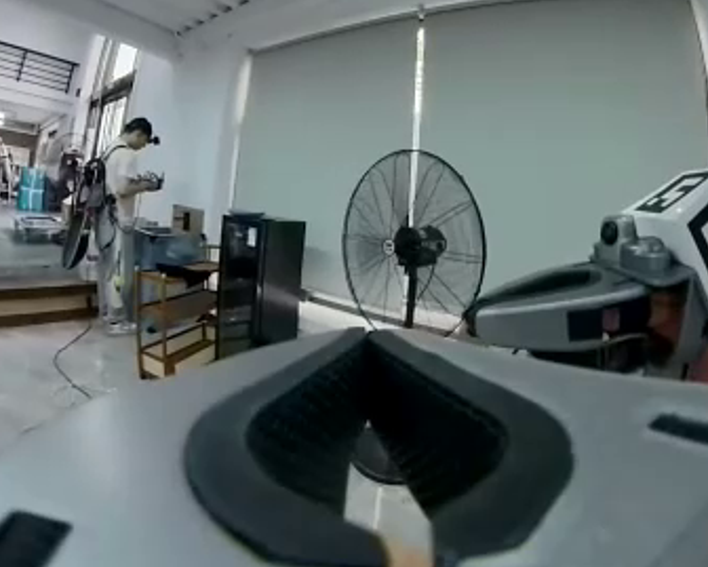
Looking through the camera, pixel (x=180, y=220) is about 2.74 m away.
From the look of it, pixel (x=100, y=342) is 2.12 m from the camera.
Looking through the camera, pixel (x=399, y=47) is about 1.73 m away.
